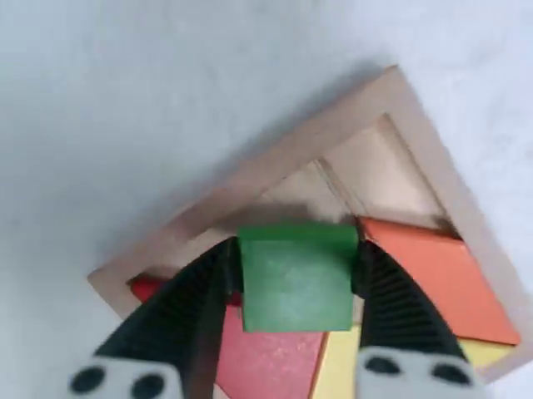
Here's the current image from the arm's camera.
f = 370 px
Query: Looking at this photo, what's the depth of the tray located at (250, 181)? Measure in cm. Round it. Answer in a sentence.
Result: From the lens, the tray located at (250, 181) is about 12 cm away.
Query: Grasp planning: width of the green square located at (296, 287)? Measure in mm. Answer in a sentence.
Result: To fit around the green square located at (296, 287), the fingers should spread 34 mm.
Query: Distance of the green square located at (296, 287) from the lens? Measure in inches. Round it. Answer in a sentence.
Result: The green square located at (296, 287) appears at a camera distance of 5 in.
